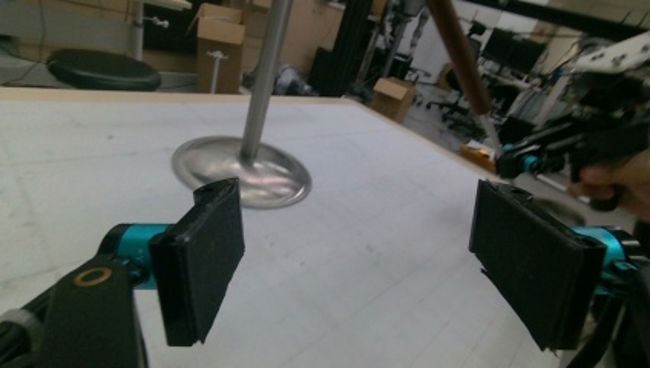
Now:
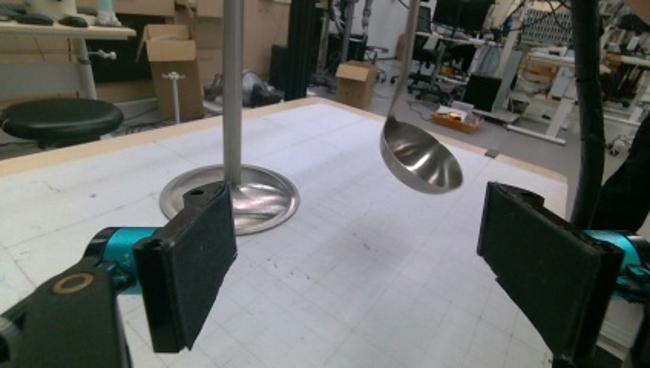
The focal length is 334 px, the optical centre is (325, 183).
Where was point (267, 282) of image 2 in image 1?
[259, 258]
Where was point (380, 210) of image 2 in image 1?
[391, 217]
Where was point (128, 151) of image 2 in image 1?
[155, 105]
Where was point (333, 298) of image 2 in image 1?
[323, 289]
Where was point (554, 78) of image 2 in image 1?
hidden
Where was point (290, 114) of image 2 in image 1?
[321, 108]
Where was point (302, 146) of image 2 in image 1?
[326, 140]
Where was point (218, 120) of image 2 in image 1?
[248, 98]
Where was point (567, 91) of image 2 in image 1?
hidden
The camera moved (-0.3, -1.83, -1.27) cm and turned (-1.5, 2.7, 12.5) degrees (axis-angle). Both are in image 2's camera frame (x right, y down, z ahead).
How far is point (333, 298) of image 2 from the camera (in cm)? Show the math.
Same point in image 1: (323, 289)
Lens distortion: small
Without the rotation = (323, 289) rotated by (1.5, -2.7, -12.5) degrees = (329, 279)
Parallax in y = 279 − 298 = -19 px
Pixels from centre = 279 − 183 = 96 px
Depth = (focal length × move down − pixels from centre × move ahead) ÷ parallax = (334 × (-1.83) − 96 × (-1.27)) ÷ (-19) = (-611.22 − (-121.92)) ÷ (-19) = -489.3 ÷ (-19) = 25.8 cm
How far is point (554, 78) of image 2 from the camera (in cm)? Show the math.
Same point in image 1: hidden, so can't triangulate
Estimated depth ≈ 329.7 cm
